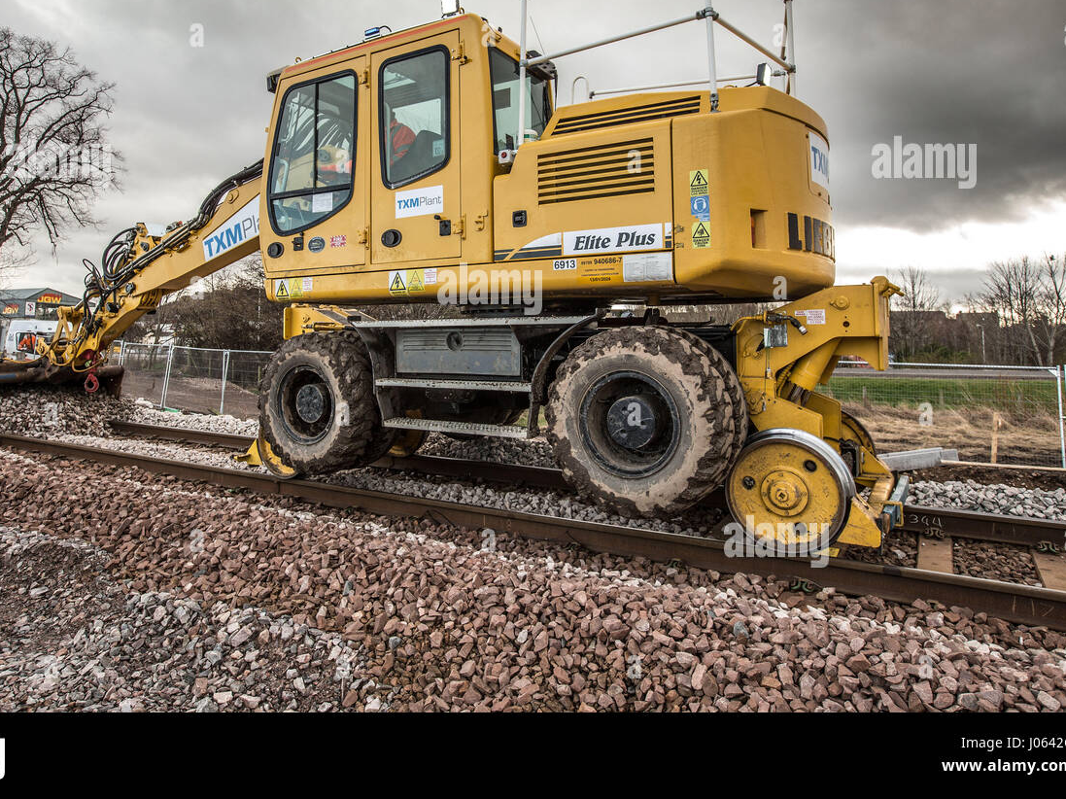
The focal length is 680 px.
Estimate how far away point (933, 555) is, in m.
4.883
